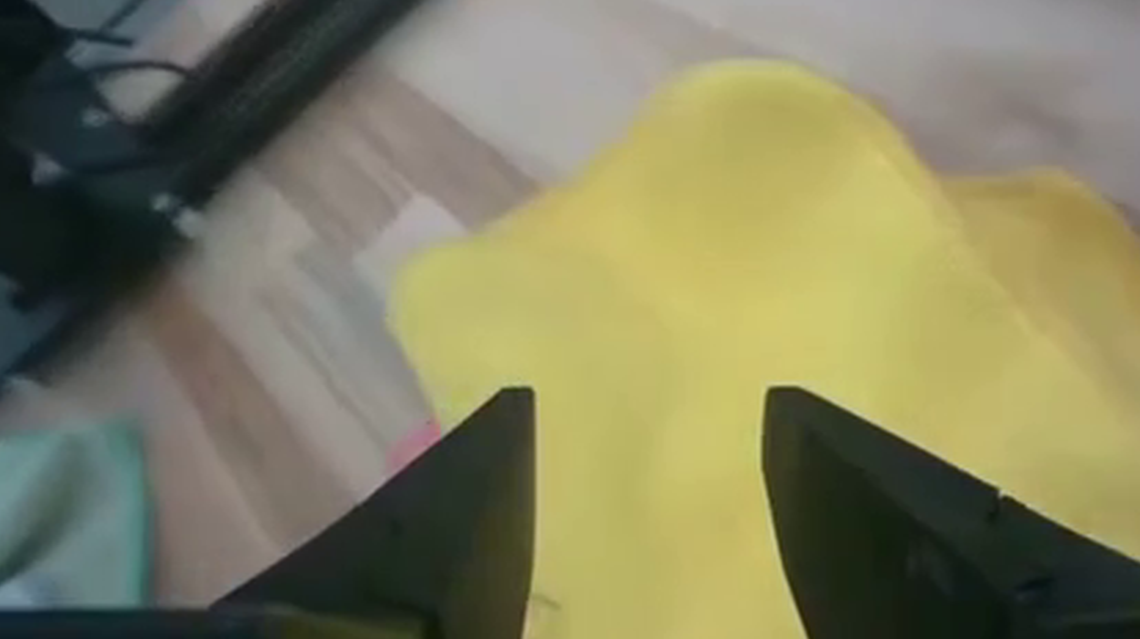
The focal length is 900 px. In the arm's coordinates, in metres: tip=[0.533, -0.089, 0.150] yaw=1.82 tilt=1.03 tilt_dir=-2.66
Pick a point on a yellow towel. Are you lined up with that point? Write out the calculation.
Yellow towel: at (755, 257)
Going straight down, the gripper lands at: (775, 599)
Error right in the image ≈ 0.008 m (measured in the arm's xy plane; from this camera angle, the point appears left of the landing spot)
Error up in the image ≈ 0.070 m
Image right, in the arm's axes = (cos(yaw), sin(yaw)) = (cos(1.82), sin(1.82)) = (-0.247, 0.969)
Image up, in the arm's axes = (-sin(yaw), cos(yaw)) = (-0.969, -0.247)
Move = error right × image right + error up × image up = 0.008 × (-0.247, 0.969) + 0.070 × (-0.969, -0.247) = (-0.070, -0.010) m
New position = tip + move = (0.533, -0.089) + (-0.070, -0.010) = (0.463, -0.099) m
Length of the move = √((-0.070)² + (-0.010)²) = 0.071 m
Lined up (within 0.02 m)? 0.071 ≥ 0.02, so no
